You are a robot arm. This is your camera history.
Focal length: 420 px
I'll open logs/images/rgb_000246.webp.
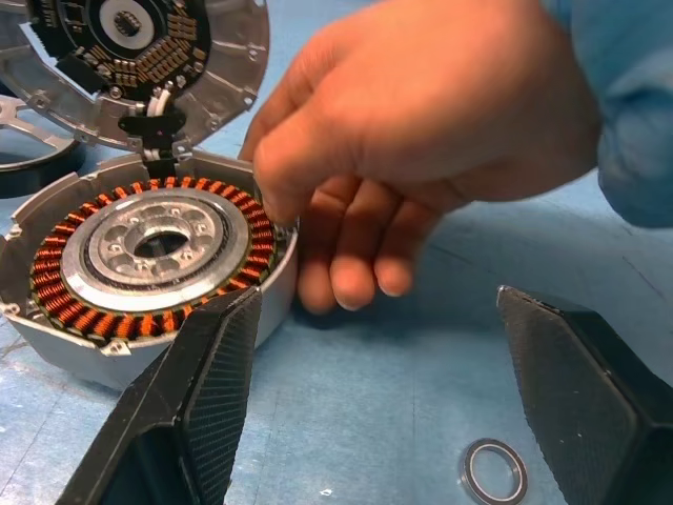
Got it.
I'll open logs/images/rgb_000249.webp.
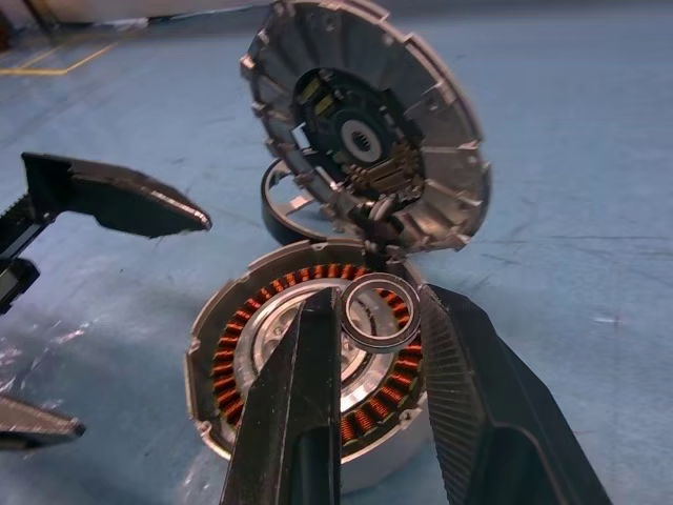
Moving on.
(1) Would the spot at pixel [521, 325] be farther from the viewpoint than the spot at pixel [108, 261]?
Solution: Nope.
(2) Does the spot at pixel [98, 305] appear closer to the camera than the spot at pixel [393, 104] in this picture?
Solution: Nope.
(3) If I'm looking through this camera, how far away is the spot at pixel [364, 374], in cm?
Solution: 13.3 cm.
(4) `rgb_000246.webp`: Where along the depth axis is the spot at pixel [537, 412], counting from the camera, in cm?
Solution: 8.3 cm.
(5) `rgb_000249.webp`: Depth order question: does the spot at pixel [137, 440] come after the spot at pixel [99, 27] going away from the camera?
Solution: Nope.
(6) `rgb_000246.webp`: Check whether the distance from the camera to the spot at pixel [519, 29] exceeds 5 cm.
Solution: Yep.
